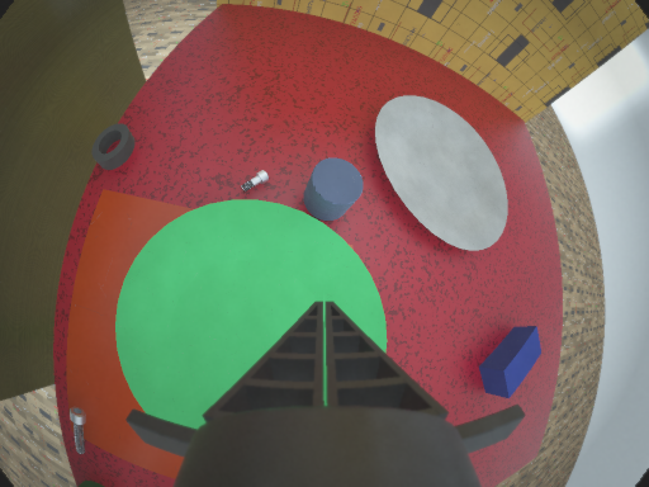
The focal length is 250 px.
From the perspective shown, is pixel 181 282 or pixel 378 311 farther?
pixel 378 311

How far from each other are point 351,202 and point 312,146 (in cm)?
9.7

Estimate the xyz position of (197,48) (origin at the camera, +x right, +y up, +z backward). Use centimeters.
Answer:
(-19.5, 29.8, -25.5)

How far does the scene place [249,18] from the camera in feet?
0.984

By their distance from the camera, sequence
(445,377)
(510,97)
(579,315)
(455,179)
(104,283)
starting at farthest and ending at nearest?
(579,315)
(510,97)
(455,179)
(445,377)
(104,283)

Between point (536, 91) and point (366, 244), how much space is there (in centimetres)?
63.9

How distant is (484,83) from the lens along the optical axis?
1.361ft

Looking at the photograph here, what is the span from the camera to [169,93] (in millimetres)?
228

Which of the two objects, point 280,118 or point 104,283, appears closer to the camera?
point 104,283

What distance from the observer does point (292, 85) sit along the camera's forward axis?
273 millimetres

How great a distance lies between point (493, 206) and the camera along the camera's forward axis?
0.988ft

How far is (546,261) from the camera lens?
33.9cm

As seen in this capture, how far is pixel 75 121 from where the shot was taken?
0.946 feet

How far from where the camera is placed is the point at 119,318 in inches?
5.91

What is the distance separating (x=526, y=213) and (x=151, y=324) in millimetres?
568

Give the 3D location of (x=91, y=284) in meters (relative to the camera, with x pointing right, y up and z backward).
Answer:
(-0.225, -0.040, -0.159)

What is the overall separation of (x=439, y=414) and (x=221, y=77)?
0.369 meters

